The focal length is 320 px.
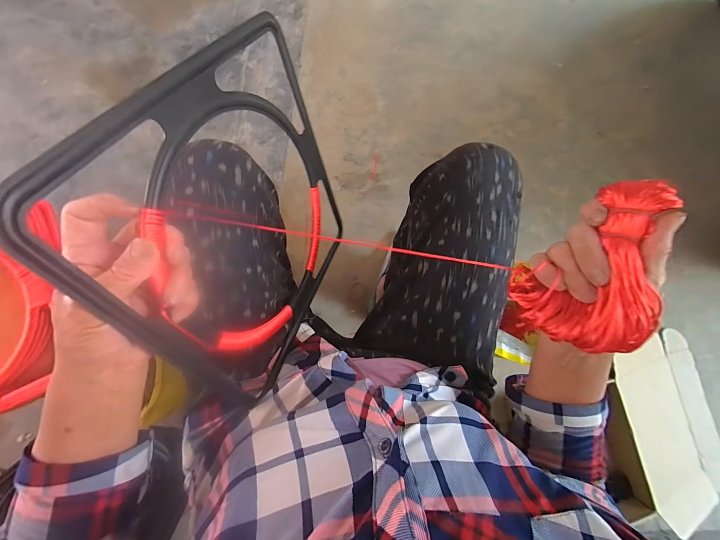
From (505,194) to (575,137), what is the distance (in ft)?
2.48

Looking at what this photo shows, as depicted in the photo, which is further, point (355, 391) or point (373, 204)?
point (373, 204)

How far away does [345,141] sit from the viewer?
867 millimetres

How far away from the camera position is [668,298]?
876mm

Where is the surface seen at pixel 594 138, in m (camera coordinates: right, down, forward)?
(0.690, -0.388, 0.933)

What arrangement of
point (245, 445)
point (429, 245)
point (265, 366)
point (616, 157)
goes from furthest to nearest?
point (616, 157)
point (429, 245)
point (265, 366)
point (245, 445)

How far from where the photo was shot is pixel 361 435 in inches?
11.32

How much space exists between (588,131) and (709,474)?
960 mm

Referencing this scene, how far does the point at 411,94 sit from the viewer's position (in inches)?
35.22

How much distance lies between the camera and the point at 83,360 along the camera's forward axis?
223 millimetres

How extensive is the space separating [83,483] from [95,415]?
0.06 m

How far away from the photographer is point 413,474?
0.822 ft

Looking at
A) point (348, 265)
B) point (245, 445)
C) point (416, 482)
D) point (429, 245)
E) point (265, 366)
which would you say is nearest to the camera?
point (416, 482)

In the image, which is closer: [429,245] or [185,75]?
[185,75]

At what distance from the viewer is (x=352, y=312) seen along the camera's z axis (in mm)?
822

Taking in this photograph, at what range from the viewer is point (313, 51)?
869 millimetres

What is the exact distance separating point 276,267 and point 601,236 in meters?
0.38

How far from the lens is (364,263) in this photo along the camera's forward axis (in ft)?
2.75

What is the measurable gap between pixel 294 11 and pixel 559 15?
84.4 cm

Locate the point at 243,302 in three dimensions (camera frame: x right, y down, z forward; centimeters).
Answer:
(-14.8, 4.1, 40.2)

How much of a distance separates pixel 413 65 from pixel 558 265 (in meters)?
0.87

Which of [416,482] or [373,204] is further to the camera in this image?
[373,204]

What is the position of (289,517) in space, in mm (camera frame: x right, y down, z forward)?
(-51, 181, 232)
